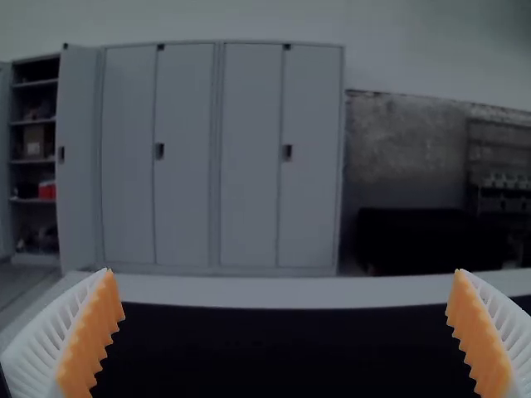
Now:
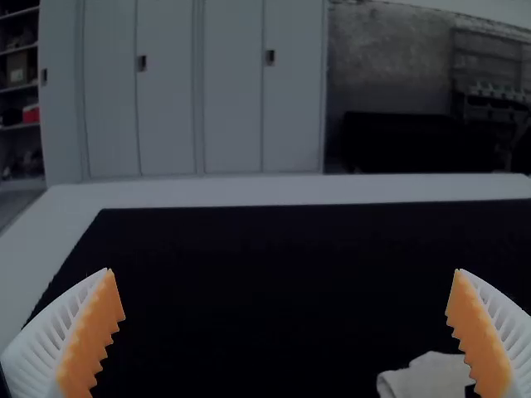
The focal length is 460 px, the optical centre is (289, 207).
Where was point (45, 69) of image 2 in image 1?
[62, 147]
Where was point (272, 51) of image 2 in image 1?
[290, 146]
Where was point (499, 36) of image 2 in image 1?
[513, 123]
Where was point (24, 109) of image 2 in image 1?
[40, 184]
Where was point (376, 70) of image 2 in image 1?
[391, 165]
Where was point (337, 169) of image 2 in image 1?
[351, 266]
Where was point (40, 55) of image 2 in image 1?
[57, 132]
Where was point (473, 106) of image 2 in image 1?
[486, 198]
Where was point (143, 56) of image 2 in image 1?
[161, 144]
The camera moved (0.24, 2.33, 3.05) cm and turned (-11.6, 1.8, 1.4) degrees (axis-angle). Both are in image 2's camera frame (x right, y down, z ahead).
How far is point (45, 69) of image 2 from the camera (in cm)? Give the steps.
Same point in image 1: (62, 147)
Lens distortion: too large to triangulate
Depth by eye ≈ 279.2 cm
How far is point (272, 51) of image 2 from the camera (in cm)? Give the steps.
Same point in image 1: (290, 146)
Lens distortion: too large to triangulate
Depth by eye ≈ 332.6 cm
